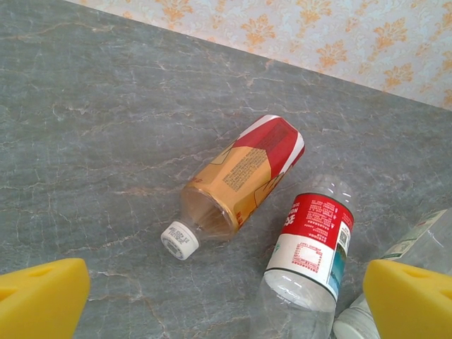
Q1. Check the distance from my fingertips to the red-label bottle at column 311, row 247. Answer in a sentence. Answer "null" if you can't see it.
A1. I'd put it at 169 millimeters.

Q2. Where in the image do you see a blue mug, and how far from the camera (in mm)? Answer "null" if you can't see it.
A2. null

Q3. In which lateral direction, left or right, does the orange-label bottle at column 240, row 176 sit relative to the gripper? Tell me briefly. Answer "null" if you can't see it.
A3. Going by the photo, right.

